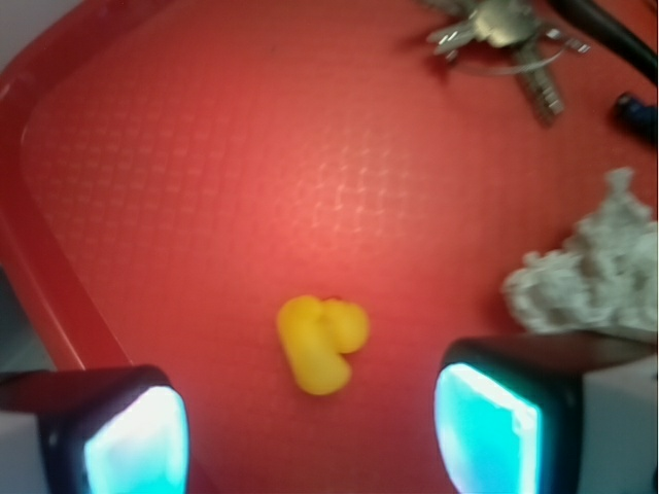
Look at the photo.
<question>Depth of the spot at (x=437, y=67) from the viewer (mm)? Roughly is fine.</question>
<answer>~146 mm</answer>
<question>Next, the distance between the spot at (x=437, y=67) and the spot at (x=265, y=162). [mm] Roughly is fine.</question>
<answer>~87 mm</answer>
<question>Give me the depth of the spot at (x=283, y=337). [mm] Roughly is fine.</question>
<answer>~110 mm</answer>
